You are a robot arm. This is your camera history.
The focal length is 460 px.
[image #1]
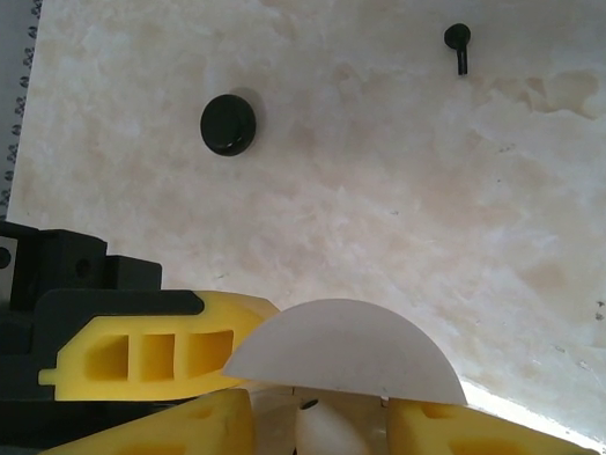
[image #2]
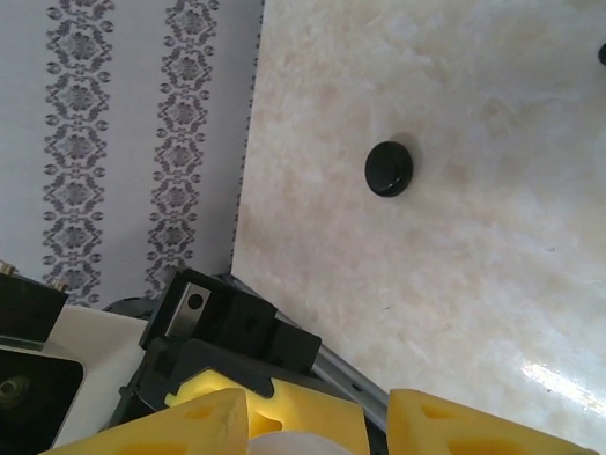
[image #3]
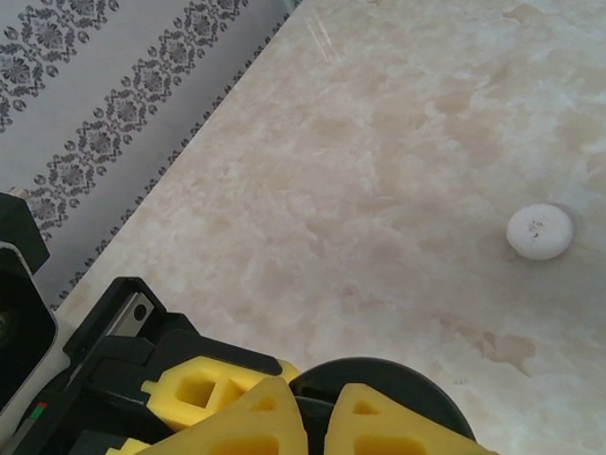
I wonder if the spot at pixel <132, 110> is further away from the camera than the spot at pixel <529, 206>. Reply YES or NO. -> YES
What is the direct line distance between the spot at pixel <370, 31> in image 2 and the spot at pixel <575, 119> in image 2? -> 221 millimeters
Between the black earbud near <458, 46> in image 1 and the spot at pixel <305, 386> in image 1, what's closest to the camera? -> The spot at pixel <305, 386> in image 1
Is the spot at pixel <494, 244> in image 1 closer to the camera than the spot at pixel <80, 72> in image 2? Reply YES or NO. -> YES
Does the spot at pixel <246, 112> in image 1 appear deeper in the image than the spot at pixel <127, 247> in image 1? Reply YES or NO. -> NO
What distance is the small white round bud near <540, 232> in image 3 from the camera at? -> 359 millimeters
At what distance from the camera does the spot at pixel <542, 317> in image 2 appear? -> 302 millimeters
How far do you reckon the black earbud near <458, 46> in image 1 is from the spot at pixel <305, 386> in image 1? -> 277 millimeters
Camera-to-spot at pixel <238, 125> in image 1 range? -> 363 millimeters
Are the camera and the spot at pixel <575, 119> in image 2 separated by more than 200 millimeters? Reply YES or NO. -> YES
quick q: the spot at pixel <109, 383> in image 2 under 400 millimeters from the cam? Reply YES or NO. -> YES
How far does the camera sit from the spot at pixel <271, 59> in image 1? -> 369 millimeters
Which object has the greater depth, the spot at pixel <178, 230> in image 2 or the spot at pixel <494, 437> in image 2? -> The spot at pixel <178, 230> in image 2
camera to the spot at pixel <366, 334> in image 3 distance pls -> 403 millimeters
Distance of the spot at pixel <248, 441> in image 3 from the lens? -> 70 millimeters
